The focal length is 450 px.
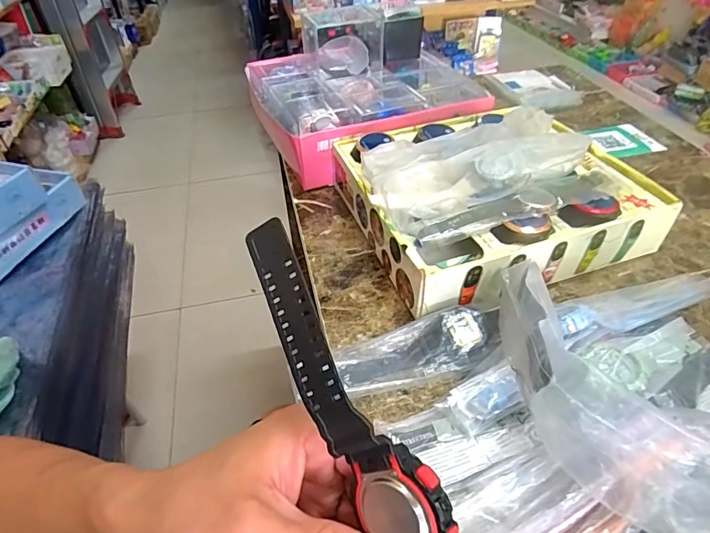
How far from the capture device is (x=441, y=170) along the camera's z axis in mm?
465

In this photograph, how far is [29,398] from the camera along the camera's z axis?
0.55 metres

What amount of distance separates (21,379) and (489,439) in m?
0.57

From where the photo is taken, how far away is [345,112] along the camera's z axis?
546 mm

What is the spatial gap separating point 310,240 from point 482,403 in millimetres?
261

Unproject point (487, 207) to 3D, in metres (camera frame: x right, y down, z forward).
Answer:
(0.124, -0.055, 0.422)

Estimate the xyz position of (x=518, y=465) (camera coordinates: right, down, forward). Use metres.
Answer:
(0.110, 0.134, 0.303)

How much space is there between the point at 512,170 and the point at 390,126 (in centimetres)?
18.1

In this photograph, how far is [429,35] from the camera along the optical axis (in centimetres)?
183.9

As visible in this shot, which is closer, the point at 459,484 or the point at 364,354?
the point at 459,484

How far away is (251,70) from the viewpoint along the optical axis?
0.70 meters

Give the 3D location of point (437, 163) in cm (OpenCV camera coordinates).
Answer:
(8.6, -10.8, 47.0)

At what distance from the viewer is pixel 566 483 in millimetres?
282

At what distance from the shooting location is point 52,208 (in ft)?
2.48

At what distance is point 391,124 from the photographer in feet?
1.82

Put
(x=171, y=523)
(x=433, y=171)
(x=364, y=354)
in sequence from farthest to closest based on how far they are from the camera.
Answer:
(x=433, y=171) → (x=364, y=354) → (x=171, y=523)

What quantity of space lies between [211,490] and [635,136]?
2.399ft

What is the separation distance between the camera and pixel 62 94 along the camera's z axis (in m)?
2.27

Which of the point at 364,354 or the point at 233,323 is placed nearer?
the point at 364,354

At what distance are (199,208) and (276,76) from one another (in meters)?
1.45

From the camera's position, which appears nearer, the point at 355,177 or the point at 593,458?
the point at 593,458

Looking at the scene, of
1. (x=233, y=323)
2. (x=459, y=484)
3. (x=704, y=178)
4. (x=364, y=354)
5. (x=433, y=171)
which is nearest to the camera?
(x=459, y=484)

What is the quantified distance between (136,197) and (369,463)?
2.06 m
